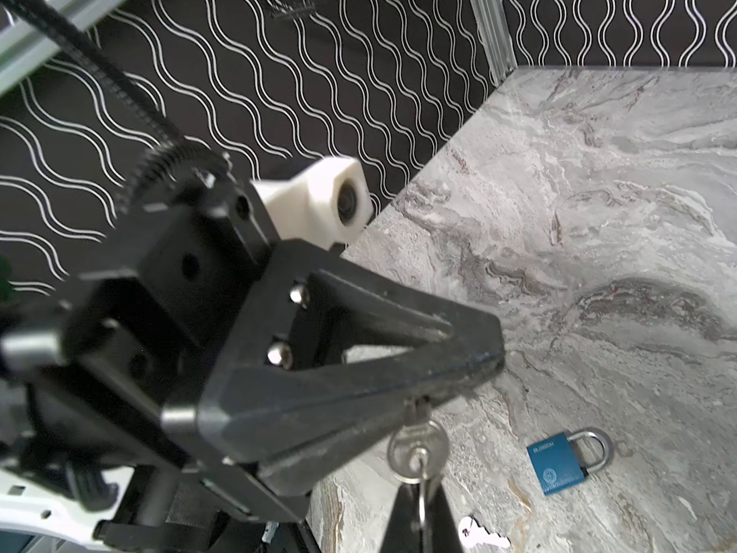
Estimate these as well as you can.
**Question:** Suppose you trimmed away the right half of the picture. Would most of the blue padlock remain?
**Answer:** No.

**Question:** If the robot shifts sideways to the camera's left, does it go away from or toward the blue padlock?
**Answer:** Away from.

